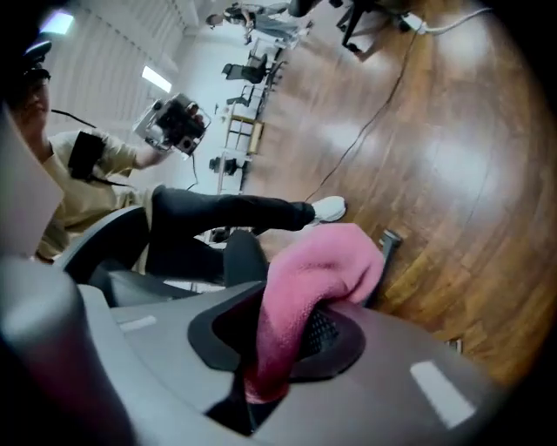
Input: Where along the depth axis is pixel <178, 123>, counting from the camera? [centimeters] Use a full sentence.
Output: Looking through the camera, pixel <178, 123> is about 18.9 cm away.
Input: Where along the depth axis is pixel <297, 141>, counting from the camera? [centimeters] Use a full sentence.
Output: Looking through the camera, pixel <297, 141> is about 100.6 cm away.
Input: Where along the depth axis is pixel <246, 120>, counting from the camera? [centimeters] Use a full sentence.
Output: Looking through the camera, pixel <246, 120> is about 230.3 cm away.
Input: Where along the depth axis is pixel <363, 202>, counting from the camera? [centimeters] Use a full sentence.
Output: Looking through the camera, pixel <363, 202> is about 45.8 cm away.
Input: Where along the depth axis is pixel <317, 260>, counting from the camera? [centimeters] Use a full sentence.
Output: Looking through the camera, pixel <317, 260> is about 7.7 cm away.
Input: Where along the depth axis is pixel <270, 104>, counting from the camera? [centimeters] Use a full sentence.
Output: Looking through the camera, pixel <270, 104> is about 206.9 cm away.
